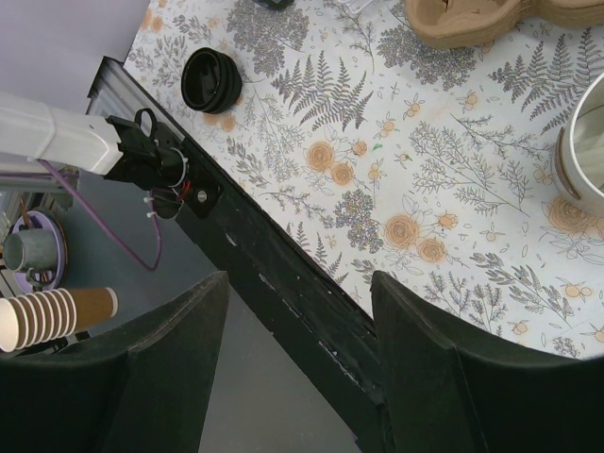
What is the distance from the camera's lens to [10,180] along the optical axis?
0.737 meters

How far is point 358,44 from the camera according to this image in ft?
1.527

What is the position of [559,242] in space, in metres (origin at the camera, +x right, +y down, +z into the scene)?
(0.256, 0.011, 0.365)

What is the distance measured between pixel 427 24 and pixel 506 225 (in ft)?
0.722

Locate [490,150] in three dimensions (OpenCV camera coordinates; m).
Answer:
(0.201, -0.086, 0.394)

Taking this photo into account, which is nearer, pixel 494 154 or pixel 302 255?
pixel 494 154

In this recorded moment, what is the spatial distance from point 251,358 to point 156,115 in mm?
457

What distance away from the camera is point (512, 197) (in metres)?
0.384

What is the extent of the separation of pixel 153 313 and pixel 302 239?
1.383 ft

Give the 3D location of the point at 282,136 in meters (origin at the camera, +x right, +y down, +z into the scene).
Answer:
(-0.028, -0.134, 0.529)

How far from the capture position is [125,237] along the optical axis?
0.727 metres

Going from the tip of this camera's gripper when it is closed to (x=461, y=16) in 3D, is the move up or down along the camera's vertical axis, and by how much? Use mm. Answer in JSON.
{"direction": "up", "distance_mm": 217}

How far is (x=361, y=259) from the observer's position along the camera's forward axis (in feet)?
1.553

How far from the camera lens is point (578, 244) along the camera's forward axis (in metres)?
0.357

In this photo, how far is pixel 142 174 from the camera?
0.531 m

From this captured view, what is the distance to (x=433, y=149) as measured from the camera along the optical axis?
424 millimetres

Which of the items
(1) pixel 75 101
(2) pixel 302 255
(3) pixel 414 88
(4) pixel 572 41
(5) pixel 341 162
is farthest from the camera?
(1) pixel 75 101

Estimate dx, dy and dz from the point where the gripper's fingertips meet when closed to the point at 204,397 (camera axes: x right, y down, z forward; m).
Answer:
(-0.029, 0.033, -0.035)

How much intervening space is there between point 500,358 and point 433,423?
2.4 centimetres

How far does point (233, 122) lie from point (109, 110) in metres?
0.340

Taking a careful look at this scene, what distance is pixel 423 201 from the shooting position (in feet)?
1.417

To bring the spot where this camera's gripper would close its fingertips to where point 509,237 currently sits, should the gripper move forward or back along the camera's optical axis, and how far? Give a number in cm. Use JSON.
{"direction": "forward", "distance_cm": 23.9}

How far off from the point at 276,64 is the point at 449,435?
54.0 cm

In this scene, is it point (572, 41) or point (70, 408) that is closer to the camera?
point (70, 408)

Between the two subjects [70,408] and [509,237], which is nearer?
[70,408]

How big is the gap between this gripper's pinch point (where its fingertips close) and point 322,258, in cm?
35.4

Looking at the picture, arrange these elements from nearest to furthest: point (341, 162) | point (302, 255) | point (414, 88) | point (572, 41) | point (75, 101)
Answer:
point (572, 41)
point (414, 88)
point (341, 162)
point (302, 255)
point (75, 101)
